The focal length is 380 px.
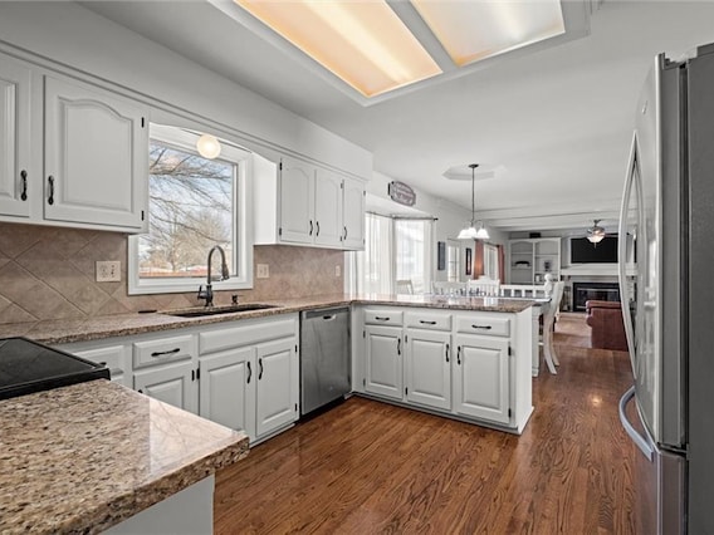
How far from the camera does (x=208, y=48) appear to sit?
7.39 ft

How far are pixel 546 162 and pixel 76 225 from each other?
4.49m

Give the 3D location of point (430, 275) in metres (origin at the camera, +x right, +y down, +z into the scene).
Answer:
(1.23, 0.14, 6.28)

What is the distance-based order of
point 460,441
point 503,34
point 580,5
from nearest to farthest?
1. point 580,5
2. point 503,34
3. point 460,441

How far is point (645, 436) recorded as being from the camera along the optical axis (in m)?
1.12

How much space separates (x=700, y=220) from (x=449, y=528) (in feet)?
4.98

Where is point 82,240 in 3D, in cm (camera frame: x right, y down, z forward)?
(-150, -15, 214)

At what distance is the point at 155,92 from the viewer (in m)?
2.21

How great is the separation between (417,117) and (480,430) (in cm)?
248

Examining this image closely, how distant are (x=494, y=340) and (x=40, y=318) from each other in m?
2.62

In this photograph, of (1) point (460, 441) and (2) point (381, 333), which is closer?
(1) point (460, 441)

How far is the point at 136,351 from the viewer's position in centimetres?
182

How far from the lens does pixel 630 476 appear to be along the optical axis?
199cm

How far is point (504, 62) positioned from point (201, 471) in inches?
95.9

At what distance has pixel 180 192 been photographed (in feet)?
9.10

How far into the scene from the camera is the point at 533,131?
341 cm

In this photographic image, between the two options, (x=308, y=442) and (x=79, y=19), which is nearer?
(x=79, y=19)

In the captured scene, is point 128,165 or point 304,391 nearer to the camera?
point 128,165

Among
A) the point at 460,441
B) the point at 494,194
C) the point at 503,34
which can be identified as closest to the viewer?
the point at 503,34

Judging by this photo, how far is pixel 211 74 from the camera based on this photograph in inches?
98.9

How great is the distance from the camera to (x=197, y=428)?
0.69m

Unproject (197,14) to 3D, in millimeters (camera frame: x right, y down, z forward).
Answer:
(-805, -1286, 1960)

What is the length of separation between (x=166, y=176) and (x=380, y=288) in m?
3.45
